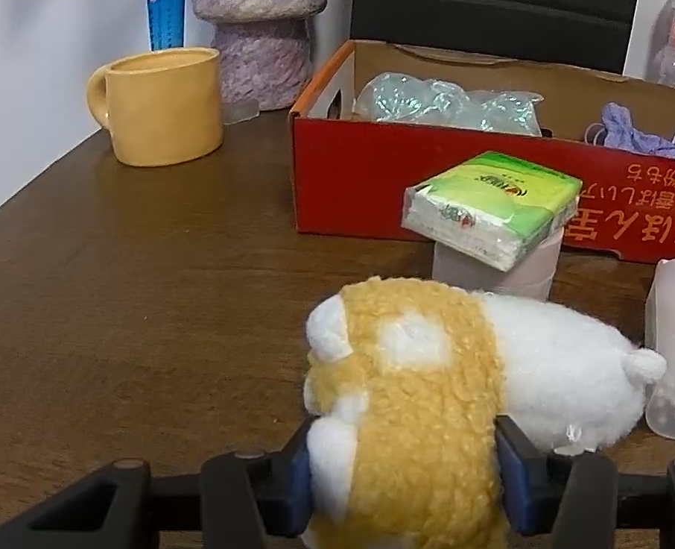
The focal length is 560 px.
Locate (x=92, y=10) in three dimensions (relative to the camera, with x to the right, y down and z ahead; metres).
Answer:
(-0.319, -0.330, 0.599)

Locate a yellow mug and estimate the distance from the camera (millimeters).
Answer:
(162, 104), 390 millimeters

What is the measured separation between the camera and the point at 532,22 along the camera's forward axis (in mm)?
436

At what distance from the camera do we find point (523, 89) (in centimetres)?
46.5

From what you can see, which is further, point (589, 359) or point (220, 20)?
point (220, 20)

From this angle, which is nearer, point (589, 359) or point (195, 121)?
point (589, 359)

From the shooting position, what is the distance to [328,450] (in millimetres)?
120

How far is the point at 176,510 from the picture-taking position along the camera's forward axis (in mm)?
94

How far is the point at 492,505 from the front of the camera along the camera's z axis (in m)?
0.116

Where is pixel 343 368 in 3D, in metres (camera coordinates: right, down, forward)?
(0.001, 0.024, 0.144)

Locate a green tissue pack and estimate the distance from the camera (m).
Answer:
[489, 205], 0.198 m

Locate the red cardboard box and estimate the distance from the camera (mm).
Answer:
[639, 209], 279 mm

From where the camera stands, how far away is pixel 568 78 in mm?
452

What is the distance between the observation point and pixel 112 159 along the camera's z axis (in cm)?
43.5

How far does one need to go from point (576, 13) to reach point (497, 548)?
46.1 centimetres

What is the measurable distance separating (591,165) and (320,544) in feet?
0.774

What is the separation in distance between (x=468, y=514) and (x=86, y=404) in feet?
0.538

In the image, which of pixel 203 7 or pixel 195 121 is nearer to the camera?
pixel 195 121

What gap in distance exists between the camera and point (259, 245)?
0.313m

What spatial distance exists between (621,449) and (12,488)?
23.1 centimetres
